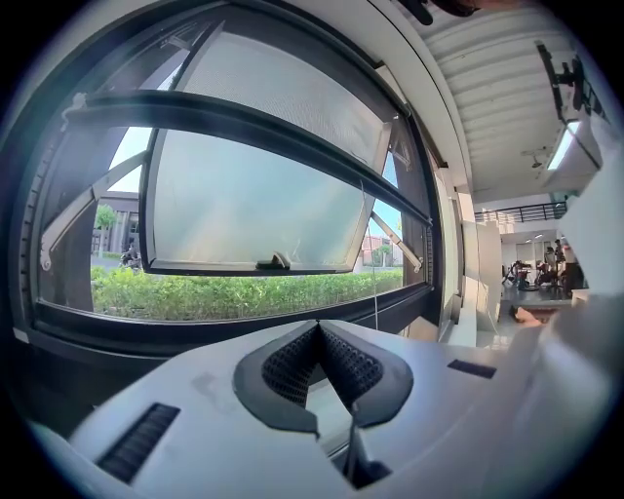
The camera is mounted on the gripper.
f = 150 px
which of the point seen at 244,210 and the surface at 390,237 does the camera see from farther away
The surface at 390,237
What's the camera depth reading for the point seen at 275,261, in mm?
Around 480 mm
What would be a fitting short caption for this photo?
Gripper facing an open awning window
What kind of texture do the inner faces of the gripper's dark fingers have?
A bumpy, grid-like texture
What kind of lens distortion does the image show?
Fisheye distortion with dark corners
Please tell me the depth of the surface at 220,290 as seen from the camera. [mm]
Around 916 mm
